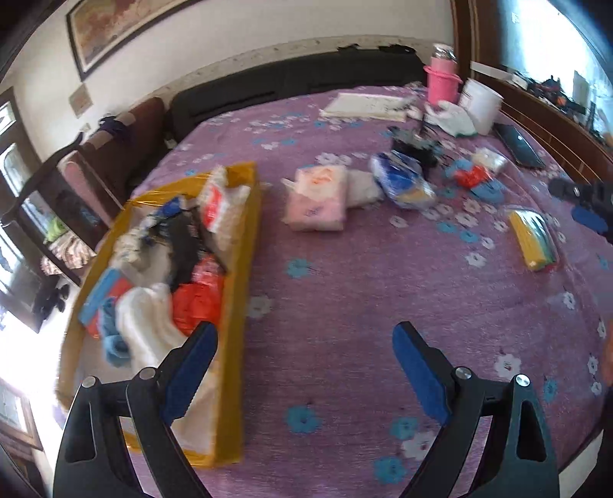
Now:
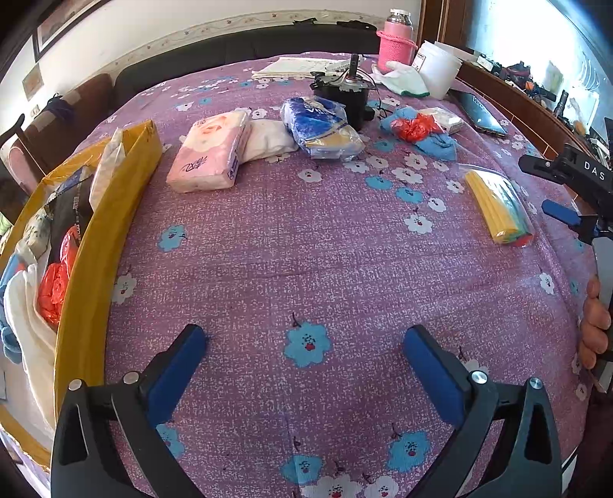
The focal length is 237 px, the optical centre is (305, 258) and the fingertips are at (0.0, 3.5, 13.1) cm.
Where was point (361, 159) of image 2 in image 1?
[433, 208]
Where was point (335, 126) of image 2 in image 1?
[416, 183]
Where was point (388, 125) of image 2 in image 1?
[450, 175]
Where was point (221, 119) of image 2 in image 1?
[327, 172]
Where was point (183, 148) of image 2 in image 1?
[299, 195]
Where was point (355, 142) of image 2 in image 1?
[432, 196]
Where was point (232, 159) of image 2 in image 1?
[344, 209]
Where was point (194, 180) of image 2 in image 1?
[316, 224]
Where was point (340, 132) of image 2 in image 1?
[420, 188]
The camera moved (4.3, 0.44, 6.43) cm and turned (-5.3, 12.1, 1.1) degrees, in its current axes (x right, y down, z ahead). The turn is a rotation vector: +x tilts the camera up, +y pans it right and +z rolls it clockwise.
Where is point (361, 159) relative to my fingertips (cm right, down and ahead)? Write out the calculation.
Match in image 1: (433, 208)
Lens distortion: significant, but it mostly cancels in the depth
Corrected for the turn = (433, 208) rotated by (5.3, -12.1, -1.1) degrees = (375, 188)
Shift in y = 188 - 159 = 29 px
Pixels from centre = 188 - 258 = -70 px
Depth = (focal length × move down - pixels from centre × move ahead) / shift = (237 × 0.44 - (-70) × 6.43) / 29 = (104.28 - (-450.1)) / 29 = 554.38 / 29 = 19.1 cm
Right of the camera ≈ 4.9 cm
Down from the camera ≈ -8.6 cm
Offset = (right, down, depth) - fingertips = (4.9, -8.6, 19.1) - (0.0, 3.5, 13.1) = (4.9, -12.1, 6.0) cm
Between the fingers? no
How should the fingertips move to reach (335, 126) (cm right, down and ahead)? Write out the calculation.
Match in image 1: (416, 183)
Lens distortion: too large to triangulate
Depth by eye ≈ 17.0 cm
Right of the camera ≈ 2.4 cm
Down from the camera ≈ -10.7 cm
Offset = (right, down, depth) - fingertips = (2.4, -10.7, 17.0) - (0.0, 3.5, 13.1) = (2.4, -14.2, 3.9) cm
Between the fingers? no
